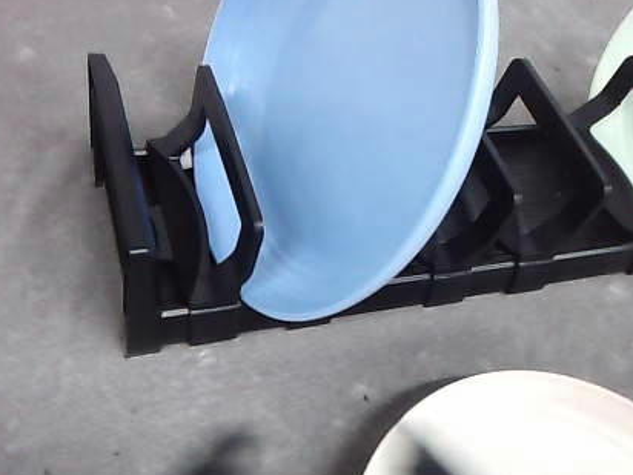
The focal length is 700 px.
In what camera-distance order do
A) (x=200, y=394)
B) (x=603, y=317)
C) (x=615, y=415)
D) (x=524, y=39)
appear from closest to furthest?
1. (x=200, y=394)
2. (x=615, y=415)
3. (x=603, y=317)
4. (x=524, y=39)

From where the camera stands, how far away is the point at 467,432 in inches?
12.94

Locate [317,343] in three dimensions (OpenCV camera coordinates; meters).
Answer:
(0.000, 0.054, 0.355)

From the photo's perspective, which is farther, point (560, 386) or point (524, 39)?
point (524, 39)

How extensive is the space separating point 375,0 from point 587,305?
0.719 feet

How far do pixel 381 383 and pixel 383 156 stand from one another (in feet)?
0.389

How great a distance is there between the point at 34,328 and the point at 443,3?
0.230 meters

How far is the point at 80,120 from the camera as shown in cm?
41.7

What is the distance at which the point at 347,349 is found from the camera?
356 mm

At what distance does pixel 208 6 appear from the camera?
51.4cm

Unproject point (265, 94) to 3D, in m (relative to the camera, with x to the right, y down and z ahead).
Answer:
(-0.028, -0.077, 0.383)

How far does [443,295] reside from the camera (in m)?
0.380

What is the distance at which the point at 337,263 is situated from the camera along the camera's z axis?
0.308m

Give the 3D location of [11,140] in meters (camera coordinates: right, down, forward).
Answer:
(-0.170, -0.054, 0.396)

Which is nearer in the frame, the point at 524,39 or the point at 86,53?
the point at 86,53

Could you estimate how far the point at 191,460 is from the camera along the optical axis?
302 mm

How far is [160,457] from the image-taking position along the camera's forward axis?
300mm

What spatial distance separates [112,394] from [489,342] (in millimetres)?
198

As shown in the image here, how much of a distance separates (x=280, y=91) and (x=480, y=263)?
142 millimetres

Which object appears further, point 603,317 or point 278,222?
point 603,317

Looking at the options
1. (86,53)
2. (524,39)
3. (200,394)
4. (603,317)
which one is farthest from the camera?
(524,39)

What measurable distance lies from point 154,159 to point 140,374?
0.119m

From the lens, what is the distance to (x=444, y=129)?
262 mm
